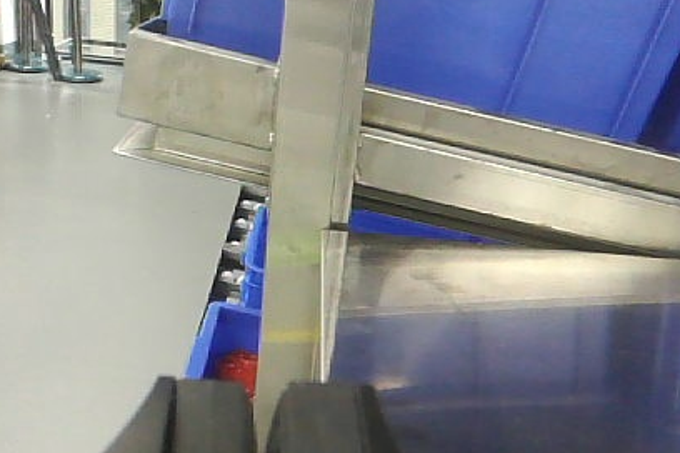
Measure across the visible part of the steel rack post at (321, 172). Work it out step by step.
Actual span ~ 6.2 cm
Opposite edges: (272, 167), (353, 176)
Span in the image = sqrt((353 - 272)**2 + (176 - 167)**2) = 81 px
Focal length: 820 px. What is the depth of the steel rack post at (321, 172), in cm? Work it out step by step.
Depth = focal length * actual span / span in the image = 820 * 6.2 / 81 = 62.8 cm
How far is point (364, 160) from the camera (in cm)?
63.7
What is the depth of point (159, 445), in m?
0.098
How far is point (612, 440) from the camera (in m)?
0.379
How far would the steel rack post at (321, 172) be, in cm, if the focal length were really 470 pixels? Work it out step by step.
Depth = focal length * actual span / span in the image = 470 * 6.2 / 81 = 36.0 cm
